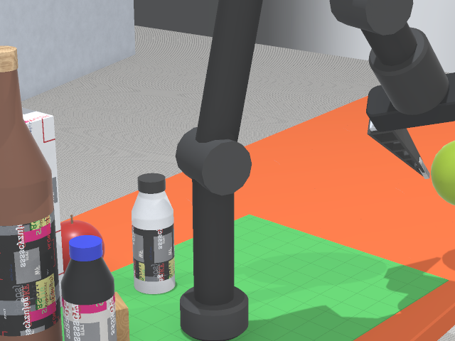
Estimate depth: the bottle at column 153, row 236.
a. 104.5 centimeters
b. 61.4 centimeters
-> a
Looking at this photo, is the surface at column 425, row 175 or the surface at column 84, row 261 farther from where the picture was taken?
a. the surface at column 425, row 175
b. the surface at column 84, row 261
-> a
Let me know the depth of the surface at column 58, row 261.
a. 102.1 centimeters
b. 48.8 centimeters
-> a
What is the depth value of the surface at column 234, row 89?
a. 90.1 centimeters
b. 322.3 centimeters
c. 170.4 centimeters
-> a
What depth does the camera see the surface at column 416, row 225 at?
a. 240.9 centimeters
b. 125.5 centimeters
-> b
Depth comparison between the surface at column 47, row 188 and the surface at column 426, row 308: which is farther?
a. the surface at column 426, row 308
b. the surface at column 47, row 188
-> a
